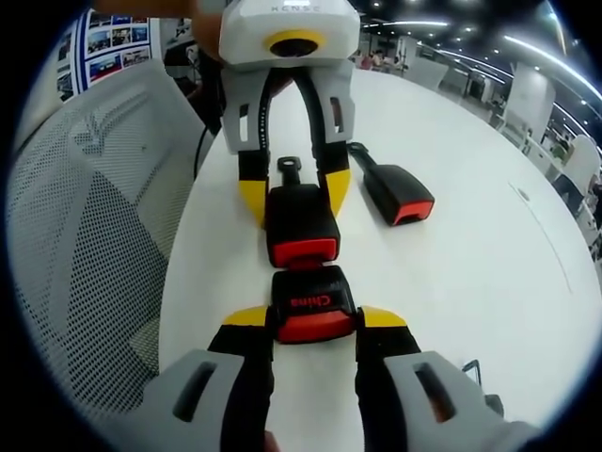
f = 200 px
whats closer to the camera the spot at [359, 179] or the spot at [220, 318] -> The spot at [220, 318].
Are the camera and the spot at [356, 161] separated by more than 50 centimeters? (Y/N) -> N.
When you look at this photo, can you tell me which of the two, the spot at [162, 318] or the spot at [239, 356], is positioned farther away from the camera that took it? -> The spot at [162, 318].
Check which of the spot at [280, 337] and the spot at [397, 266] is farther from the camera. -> The spot at [397, 266].
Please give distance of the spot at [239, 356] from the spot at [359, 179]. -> 21.6 centimeters.
